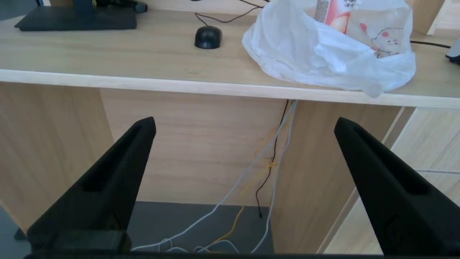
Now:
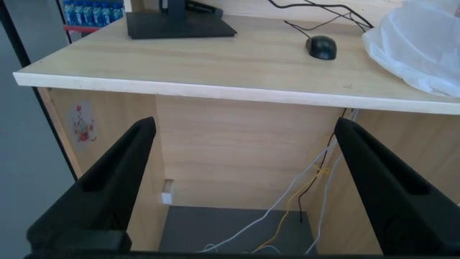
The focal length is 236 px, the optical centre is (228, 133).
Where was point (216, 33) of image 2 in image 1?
[117, 26]
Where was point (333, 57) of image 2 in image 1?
[216, 47]
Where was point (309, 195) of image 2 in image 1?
[266, 190]
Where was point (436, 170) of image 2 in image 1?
[340, 162]
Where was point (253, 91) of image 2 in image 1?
[96, 78]
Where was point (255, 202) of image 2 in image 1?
[214, 197]
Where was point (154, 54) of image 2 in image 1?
[33, 44]
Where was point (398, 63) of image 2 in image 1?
[258, 51]
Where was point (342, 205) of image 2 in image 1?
[286, 199]
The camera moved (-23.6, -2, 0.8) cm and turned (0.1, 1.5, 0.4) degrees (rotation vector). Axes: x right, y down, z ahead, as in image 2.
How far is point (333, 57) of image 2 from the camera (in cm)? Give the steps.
Same point in image 1: (216, 47)
Lens distortion: small
Corrected for the turn = (216, 47) rotated by (-0.1, -1.5, -0.4) degrees = (209, 47)
Disparity in x = 209 − 333 = -124 px
Pixels from centre = 209 − 228 = -19 px
Depth = (focal length × move right − pixels from centre × move ahead) / disparity = (236 × (-23.6) − (-19) × 0.8) / (-124) = (-5569.6 − (-15.2)) / (-124) = -5554.4 / (-124) = 44.8 cm
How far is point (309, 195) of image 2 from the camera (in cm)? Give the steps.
Same point in image 1: (266, 190)
Lens distortion: small
Corrected for the turn = (266, 190) rotated by (-0.1, -1.5, -0.4) degrees = (260, 190)
Disparity in x = 260 − 309 = -49 px
Pixels from centre = 260 − 228 = 32 px
Depth = (focal length × move right − pixels from centre × move ahead) / disparity = (236 × (-23.6) − 32 × 0.8) / (-49) = (-5569.6 − 25.6) / (-49) = -5595.2 / (-49) = 114.2 cm
